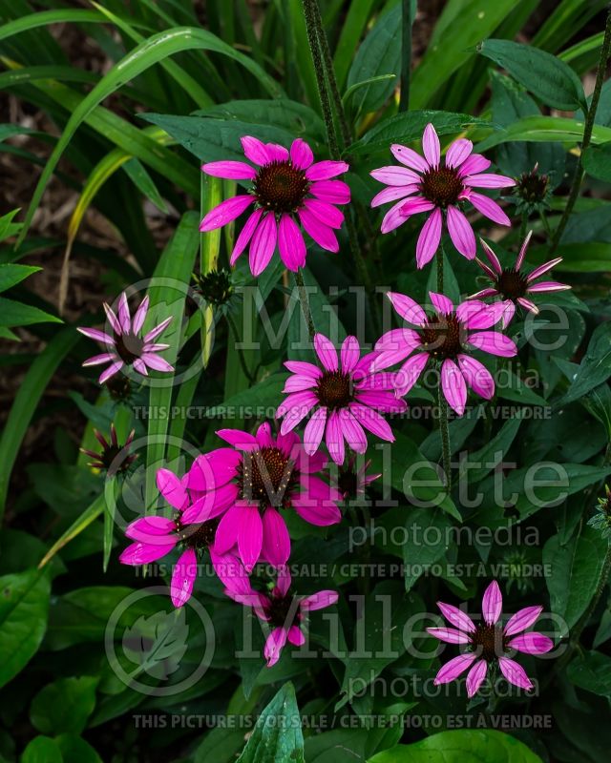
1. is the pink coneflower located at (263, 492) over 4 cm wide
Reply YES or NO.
YES
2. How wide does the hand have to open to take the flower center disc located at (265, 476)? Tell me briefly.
About 3.4 cm across.
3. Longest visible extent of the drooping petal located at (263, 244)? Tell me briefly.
Around 3.9 cm, longest side.
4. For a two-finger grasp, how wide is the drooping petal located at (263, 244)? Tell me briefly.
Something like 1.5 cm.
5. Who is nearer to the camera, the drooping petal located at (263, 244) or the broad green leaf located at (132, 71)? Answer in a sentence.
The drooping petal is in front.
